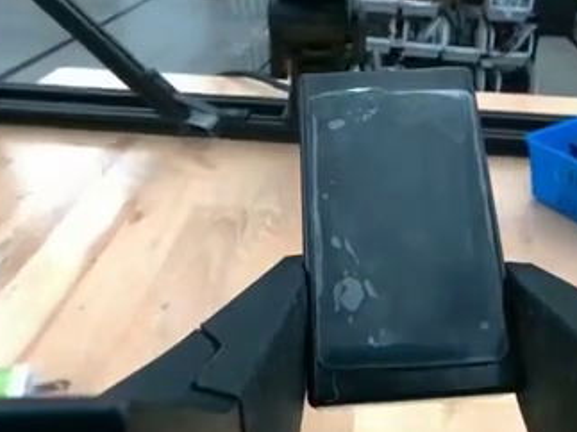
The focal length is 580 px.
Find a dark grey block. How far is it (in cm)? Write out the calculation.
Pixel: (397, 231)
Endpoints: (390, 71), (412, 399)
Apparent span = √((412 − 390)² + (399 − 71)²) = 329 px
Actual span ≈ 5.8 cm
Depth = focal length × actual span ÷ apparent span = 580 × 5.8 ÷ 329 = 10.2 cm
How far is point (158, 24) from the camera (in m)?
3.448
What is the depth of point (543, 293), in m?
0.086
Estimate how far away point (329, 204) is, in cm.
10.0
